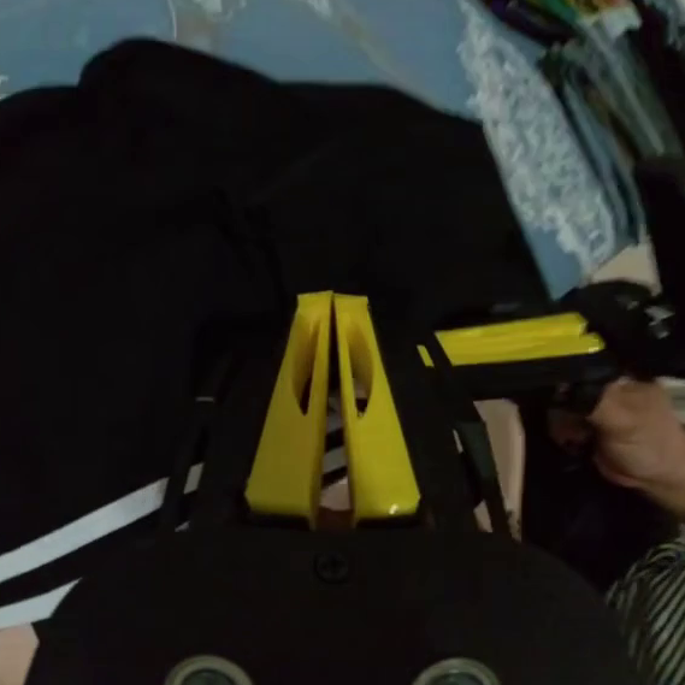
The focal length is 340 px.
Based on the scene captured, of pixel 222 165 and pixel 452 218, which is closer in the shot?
pixel 222 165

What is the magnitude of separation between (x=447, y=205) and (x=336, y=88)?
15.9 cm

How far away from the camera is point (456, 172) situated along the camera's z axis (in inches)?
12.54

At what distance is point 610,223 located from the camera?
23.05 inches

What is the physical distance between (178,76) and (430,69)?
0.346 m

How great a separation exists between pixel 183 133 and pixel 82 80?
0.095m

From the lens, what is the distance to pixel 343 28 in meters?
0.302

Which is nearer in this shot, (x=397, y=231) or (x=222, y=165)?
(x=222, y=165)

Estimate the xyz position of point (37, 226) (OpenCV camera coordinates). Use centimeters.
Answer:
(-19.1, -6.8, 15.1)

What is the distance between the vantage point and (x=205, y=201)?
212 millimetres

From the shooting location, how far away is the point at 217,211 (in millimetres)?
217

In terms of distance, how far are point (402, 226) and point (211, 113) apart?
7.41 inches

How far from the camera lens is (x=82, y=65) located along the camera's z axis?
0.173 metres

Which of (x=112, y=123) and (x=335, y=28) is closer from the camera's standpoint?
(x=112, y=123)

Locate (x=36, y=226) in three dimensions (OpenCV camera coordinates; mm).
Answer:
(-192, -68, 150)

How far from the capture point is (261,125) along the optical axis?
0.768ft

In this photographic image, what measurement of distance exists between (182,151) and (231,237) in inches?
3.01

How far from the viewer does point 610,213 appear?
58.3cm

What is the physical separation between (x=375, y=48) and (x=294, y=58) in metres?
0.126

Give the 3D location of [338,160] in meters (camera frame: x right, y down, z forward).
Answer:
(-0.003, -0.155, 0.263)

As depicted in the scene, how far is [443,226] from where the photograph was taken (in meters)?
0.307
